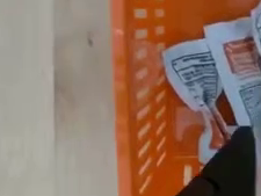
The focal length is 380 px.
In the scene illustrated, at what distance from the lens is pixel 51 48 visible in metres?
0.179

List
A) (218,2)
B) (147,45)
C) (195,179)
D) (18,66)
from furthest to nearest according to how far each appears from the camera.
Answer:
(18,66), (218,2), (147,45), (195,179)

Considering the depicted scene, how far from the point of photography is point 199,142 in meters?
0.174

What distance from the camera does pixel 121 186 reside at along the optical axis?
12.8 cm

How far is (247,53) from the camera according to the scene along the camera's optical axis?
156 mm

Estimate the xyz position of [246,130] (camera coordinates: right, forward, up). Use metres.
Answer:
(0.032, 0.100, -0.009)

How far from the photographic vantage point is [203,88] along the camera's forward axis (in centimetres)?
16.1

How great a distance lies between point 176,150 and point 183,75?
0.124ft

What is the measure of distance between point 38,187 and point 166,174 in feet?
0.213

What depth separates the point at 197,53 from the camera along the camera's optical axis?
0.157 meters

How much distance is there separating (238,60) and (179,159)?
5.4cm

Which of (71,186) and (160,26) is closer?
(160,26)

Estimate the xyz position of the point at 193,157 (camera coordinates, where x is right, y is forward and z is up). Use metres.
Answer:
(0.029, 0.176, -0.028)

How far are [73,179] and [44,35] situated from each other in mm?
69

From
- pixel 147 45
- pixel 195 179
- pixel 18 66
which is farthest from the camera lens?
pixel 18 66

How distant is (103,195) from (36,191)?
0.032 metres

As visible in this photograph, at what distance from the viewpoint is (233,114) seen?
6.36 inches

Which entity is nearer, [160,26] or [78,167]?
[160,26]

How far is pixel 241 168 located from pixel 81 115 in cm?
11.8

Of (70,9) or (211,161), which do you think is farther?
(70,9)

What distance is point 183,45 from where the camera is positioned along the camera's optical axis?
15.6 cm

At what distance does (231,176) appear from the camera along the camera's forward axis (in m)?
0.072

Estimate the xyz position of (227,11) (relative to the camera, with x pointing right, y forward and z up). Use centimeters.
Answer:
(4.2, 15.9, 3.8)
